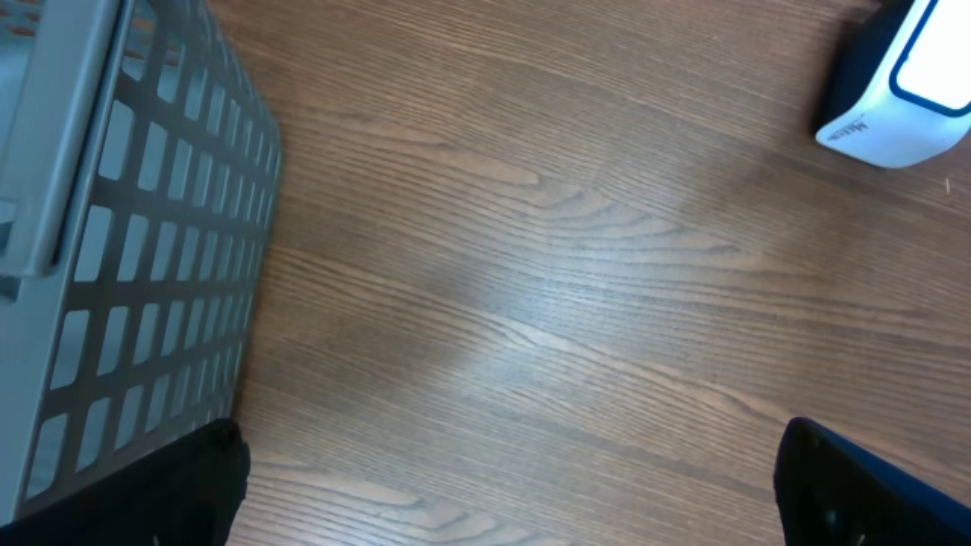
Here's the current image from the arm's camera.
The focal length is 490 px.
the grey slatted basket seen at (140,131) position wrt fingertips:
121 millimeters to the left / 42 millimeters up / 104 millimeters forward
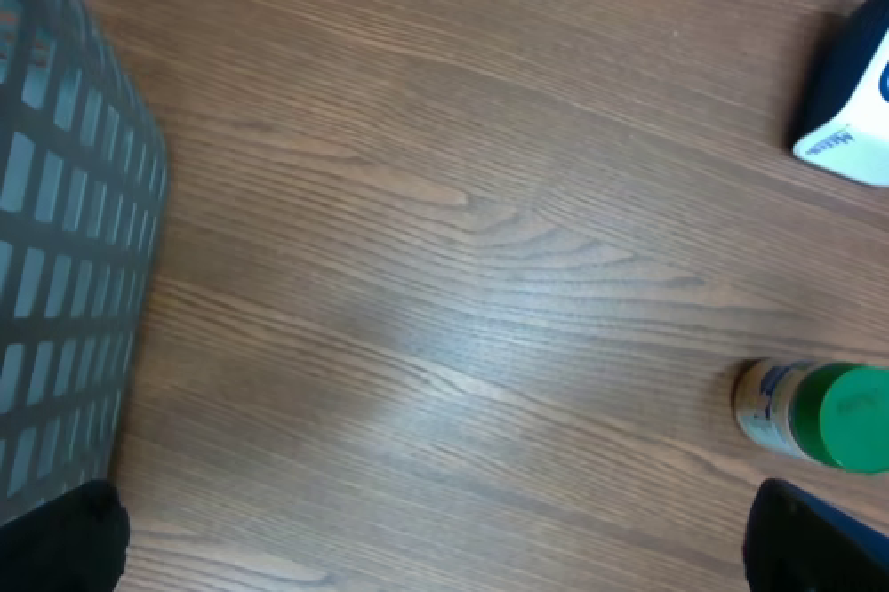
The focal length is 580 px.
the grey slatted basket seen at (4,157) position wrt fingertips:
121 millimeters to the left / 38 millimeters up / 104 millimeters forward
